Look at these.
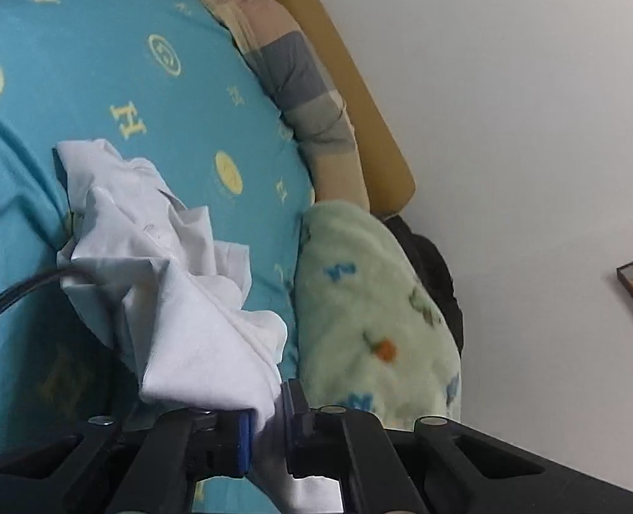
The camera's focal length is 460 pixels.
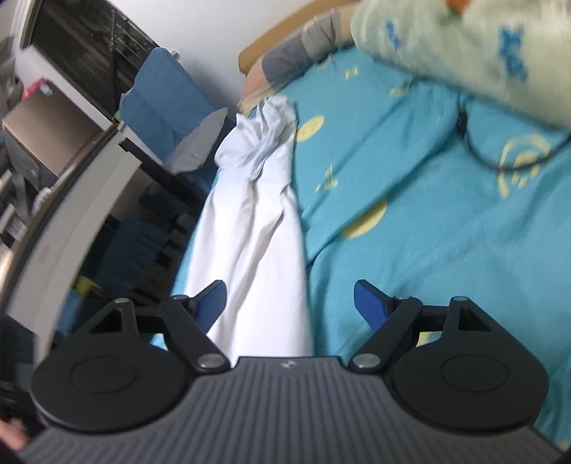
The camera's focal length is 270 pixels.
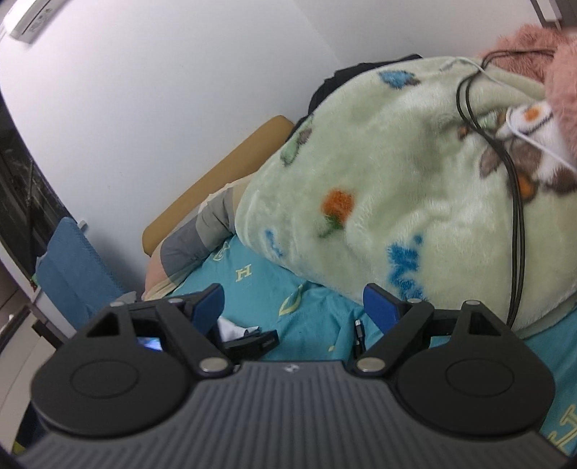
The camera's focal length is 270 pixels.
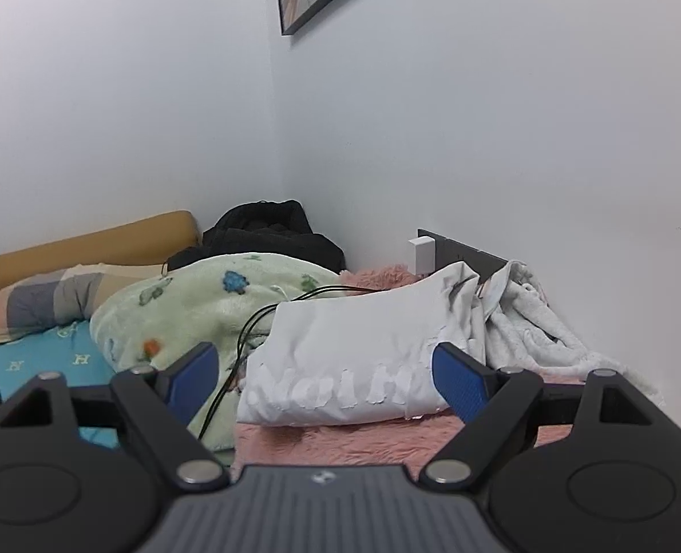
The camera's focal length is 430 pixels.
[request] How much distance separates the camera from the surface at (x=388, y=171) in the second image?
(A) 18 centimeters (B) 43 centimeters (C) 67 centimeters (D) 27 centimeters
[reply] D
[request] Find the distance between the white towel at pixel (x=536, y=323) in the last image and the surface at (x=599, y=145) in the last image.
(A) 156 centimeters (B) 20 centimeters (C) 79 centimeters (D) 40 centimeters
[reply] B
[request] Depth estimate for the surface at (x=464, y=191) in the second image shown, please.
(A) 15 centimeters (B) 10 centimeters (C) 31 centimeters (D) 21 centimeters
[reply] D
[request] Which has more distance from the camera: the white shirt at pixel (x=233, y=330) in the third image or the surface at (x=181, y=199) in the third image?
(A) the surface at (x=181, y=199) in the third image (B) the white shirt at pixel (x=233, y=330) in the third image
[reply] A
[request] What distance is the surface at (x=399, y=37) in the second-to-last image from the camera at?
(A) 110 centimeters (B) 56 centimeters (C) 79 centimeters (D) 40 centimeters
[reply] B
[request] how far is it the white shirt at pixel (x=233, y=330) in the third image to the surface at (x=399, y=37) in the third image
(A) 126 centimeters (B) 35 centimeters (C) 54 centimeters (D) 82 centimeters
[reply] D
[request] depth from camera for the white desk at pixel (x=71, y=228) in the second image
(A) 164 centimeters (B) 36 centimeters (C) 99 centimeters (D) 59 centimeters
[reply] D
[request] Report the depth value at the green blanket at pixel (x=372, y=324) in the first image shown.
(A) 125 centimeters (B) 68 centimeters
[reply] B
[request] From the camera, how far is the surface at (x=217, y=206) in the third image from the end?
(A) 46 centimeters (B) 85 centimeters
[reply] A
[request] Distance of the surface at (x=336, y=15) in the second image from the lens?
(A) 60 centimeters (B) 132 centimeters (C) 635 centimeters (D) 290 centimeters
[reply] A
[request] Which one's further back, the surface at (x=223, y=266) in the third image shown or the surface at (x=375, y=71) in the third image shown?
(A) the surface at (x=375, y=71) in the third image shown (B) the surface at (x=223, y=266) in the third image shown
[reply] B
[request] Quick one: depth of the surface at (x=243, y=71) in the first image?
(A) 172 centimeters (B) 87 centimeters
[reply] B
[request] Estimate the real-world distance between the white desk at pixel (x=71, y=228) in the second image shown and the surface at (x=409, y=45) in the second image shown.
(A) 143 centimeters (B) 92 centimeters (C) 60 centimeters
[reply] B
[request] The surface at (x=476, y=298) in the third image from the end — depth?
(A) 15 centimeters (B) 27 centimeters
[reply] A
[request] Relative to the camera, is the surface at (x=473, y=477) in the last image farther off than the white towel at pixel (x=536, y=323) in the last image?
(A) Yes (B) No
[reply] B
